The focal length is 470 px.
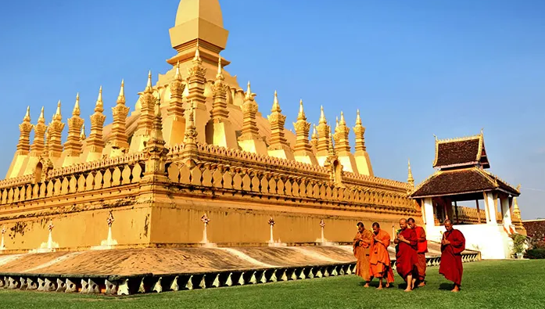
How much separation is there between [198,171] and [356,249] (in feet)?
18.6

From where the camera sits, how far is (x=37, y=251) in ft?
49.6

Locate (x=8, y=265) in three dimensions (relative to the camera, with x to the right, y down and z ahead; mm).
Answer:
(-6952, 2925, 12652)

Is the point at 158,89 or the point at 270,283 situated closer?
the point at 270,283

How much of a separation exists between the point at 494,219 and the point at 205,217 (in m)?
16.0

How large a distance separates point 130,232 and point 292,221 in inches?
241

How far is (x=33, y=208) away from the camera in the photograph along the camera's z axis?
16.2m

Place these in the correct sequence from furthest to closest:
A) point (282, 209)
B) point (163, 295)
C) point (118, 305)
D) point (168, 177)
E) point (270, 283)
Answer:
point (282, 209)
point (168, 177)
point (270, 283)
point (163, 295)
point (118, 305)

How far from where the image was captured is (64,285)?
9.78 metres

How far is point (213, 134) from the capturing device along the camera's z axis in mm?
20960

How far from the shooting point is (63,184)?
1520cm

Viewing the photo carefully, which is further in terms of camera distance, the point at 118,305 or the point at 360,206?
the point at 360,206

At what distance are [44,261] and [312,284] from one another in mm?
6746

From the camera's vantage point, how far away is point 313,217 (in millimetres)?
17384

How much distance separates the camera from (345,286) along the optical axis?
9.68 meters

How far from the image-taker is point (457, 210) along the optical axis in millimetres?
29490

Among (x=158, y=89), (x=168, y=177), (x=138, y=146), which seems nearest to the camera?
(x=168, y=177)

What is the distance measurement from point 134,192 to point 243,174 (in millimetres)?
3909

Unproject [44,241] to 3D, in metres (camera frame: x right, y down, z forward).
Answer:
(-7.16, 2.72, 15.02)

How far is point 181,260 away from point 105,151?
13019 millimetres

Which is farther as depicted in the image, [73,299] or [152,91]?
[152,91]

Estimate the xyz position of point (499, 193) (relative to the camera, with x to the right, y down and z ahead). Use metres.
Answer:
(11.80, 2.04, 23.84)

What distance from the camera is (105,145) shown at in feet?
76.4
